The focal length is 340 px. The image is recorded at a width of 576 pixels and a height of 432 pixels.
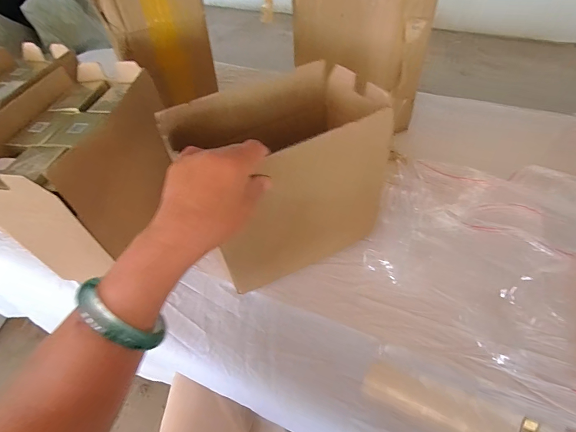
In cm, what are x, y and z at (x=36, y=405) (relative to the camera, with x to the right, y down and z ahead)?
(-16.5, 12.4, 22.0)

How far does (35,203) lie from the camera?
1.191 feet

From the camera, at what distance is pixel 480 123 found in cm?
82.0

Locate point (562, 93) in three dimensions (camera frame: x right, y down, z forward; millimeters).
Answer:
(1571, -700, 1932)

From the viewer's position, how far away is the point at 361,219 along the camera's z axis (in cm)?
47.0

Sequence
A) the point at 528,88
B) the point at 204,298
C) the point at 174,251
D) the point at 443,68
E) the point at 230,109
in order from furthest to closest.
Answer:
the point at 443,68 → the point at 528,88 → the point at 204,298 → the point at 230,109 → the point at 174,251

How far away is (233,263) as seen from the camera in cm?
41.0

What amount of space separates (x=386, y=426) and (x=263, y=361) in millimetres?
153

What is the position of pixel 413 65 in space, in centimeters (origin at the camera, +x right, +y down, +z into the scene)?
(21.6, -25.8, 57.9)

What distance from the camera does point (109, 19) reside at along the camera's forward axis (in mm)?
615

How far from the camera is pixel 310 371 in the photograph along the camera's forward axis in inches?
15.64

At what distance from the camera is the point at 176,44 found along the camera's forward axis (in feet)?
2.217

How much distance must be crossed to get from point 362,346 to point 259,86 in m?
0.344

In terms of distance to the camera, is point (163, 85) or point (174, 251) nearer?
point (174, 251)

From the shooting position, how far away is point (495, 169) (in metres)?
0.807

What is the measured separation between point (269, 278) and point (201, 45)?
53.9cm

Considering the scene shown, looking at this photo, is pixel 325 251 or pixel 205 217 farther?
pixel 325 251

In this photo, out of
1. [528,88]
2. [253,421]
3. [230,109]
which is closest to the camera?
[230,109]

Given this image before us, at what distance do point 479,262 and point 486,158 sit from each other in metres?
0.482

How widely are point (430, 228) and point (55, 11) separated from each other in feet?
4.744

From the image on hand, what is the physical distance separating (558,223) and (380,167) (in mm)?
311

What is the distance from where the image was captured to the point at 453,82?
86.00 inches

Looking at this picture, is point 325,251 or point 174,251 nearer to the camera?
point 174,251
